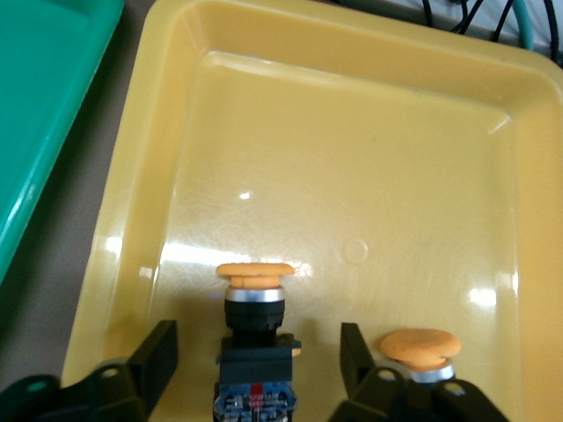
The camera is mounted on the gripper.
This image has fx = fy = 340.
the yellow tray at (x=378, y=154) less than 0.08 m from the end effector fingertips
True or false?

false

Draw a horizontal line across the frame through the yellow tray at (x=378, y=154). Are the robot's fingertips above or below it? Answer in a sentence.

The robot's fingertips appear below the yellow tray at (x=378, y=154) in the frame.

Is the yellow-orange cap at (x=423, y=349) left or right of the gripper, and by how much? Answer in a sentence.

The off-center distance of the yellow-orange cap at (x=423, y=349) from the gripper centerline is 7.9 cm to the right.

